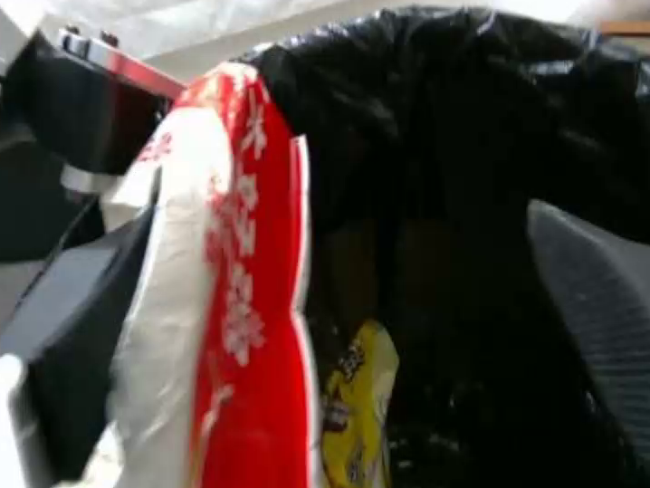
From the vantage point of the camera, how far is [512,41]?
0.542ft

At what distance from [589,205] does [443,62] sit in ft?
0.236

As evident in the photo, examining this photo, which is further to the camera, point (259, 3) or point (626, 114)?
point (259, 3)

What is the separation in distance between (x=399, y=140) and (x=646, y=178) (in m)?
0.095

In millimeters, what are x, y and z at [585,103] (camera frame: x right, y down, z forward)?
(95, -38, 159)

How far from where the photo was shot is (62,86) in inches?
5.62

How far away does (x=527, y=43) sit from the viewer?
163mm

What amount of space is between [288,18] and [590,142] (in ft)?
1.550

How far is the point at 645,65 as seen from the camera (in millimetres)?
142

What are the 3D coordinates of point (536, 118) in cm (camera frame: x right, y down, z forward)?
(8.3, -3.7, 17.3)

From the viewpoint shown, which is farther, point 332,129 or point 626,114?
point 332,129

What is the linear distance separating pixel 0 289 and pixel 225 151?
24.27 inches

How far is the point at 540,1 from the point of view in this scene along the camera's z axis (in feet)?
2.283

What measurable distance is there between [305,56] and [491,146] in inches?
3.36

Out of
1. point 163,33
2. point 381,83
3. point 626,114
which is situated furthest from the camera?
point 163,33

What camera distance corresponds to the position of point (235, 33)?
1.794ft

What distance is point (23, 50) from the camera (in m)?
0.137

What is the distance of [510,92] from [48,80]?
16.8 centimetres

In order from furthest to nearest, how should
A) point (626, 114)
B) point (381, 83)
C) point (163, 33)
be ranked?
1. point (163, 33)
2. point (381, 83)
3. point (626, 114)

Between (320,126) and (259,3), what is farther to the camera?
(259,3)

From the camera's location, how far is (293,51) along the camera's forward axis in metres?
0.189

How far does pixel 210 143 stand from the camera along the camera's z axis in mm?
125

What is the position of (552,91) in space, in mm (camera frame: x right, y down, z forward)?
(86, -43, 164)
